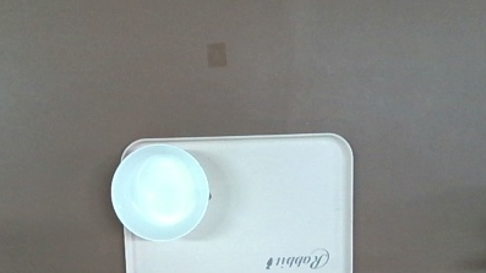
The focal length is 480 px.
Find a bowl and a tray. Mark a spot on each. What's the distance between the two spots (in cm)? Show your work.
Bowl: pixel (162, 189), depth ~ 61.4 cm
Tray: pixel (287, 228), depth ~ 64.0 cm
Offset across the image ~ 17.4 cm
Depth offset = 64.0 - 61.4 = 2.6 cm
Straight-line distance = sqrt(offset across the image**2 + depth offset**2) = sqrt(17.4**2 + 2.6**2) = 17.6 cm
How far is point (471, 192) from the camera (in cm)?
64.1
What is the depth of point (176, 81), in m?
0.617
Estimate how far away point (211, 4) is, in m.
0.607
